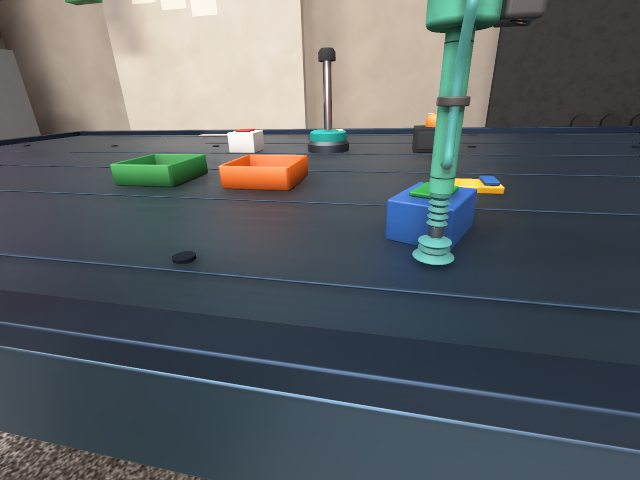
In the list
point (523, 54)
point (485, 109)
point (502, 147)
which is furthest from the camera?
point (485, 109)

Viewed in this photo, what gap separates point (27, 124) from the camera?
3.007 m

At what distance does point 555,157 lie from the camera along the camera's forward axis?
698 millimetres

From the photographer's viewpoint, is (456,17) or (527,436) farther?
(456,17)

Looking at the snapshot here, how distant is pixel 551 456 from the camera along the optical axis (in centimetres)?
13.8

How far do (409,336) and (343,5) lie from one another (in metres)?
3.296

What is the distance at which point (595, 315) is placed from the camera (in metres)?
0.207

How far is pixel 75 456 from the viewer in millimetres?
961

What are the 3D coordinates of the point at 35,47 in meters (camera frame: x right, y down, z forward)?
(-2.979, -2.015, 3.558)

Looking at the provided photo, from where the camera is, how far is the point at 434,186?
252mm

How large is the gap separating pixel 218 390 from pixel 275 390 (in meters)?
0.031

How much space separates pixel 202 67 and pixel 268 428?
320.9 cm

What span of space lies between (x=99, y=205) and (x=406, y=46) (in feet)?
9.884

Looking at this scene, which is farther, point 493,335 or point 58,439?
point 58,439

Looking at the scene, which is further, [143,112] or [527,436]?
[143,112]

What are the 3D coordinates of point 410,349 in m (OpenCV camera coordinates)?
(0.042, 0.051, 0.158)

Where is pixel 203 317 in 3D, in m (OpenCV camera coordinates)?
(-0.064, 0.042, 0.186)

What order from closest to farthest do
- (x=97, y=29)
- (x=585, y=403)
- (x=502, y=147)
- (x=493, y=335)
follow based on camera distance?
(x=585, y=403)
(x=493, y=335)
(x=502, y=147)
(x=97, y=29)

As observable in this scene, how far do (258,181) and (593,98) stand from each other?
2.828 metres

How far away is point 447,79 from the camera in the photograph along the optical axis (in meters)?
0.223

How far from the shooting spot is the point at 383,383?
0.143 meters

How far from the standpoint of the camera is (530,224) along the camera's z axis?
35.2cm

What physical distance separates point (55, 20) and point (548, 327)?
15.740ft
